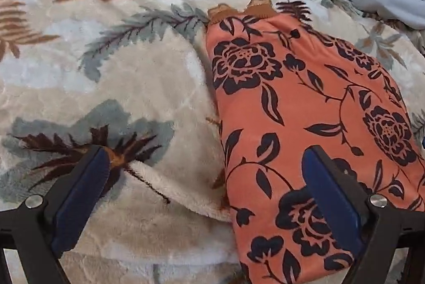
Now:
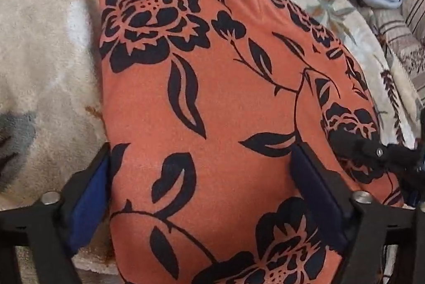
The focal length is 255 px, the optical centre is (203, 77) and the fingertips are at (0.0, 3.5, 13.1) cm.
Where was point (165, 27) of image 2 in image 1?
[256, 67]
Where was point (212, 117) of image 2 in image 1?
[287, 115]
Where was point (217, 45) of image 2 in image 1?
[287, 75]
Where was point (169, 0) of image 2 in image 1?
[256, 50]
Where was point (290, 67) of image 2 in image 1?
[336, 85]
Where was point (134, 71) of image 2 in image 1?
[241, 92]
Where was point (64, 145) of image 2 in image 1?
[193, 140]
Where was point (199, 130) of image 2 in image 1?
[280, 122]
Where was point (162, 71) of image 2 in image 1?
[257, 91]
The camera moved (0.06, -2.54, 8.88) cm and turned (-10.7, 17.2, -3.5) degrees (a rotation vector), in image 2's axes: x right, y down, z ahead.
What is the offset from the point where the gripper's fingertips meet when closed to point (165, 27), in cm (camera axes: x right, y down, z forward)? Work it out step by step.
In image 1: (256, 67)
Lens distortion: too large to triangulate
Estimated depth ≈ 12.8 cm
Right of the camera = (x - centre x) · depth / focal length = (165 - 203) · 12.8 / 255 = -1.9 cm
Down from the camera = (y - centre y) · depth / focal length = (27 - 77) · 12.8 / 255 = -2.5 cm
Offset = (right, down, depth) - fingertips = (-1.9, -2.5, 12.8) - (0.0, 3.5, 13.1) = (-1.9, -6.0, -0.3) cm
Between the fingers? no
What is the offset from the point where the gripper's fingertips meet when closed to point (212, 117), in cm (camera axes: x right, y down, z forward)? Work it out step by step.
In image 1: (287, 115)
Lens distortion: small
Without the rotation = (287, 115) rotated by (10.7, -17.2, 3.5) degrees = (206, 69)
Shift in y = 69 - 117 = -48 px
Pixels from centre = 69 - 77 = -8 px
Depth = (focal length · move down - pixels from centre · move ahead) / shift = (255 · (-2.54) - (-8) · 8.88) / (-48) = (-647.7 - (-71.04)) / (-48) = -576.66 / (-48) = 12.0 cm
Right of the camera = (x - centre x) · depth / focal length = (212 - 203) · 12.0 / 255 = 0.4 cm
Down from the camera = (y - centre y) · depth / focal length = (117 - 77) · 12.0 / 255 = 1.9 cm
Offset = (right, down, depth) - fingertips = (0.4, 1.9, 12.0) - (0.0, 3.5, 13.1) = (0.4, -1.6, -1.1) cm
Between the fingers? no
